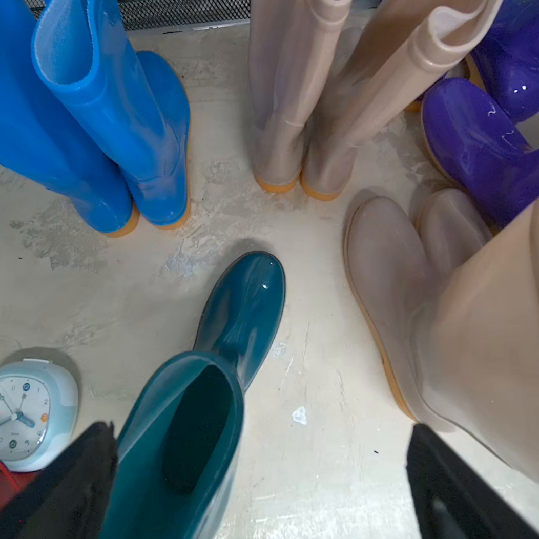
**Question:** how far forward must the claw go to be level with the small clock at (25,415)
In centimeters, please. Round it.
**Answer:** 18 cm from the fingertips.

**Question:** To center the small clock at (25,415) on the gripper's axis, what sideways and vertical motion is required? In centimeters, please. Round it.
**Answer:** Go 25 cm left and 22 cm down.

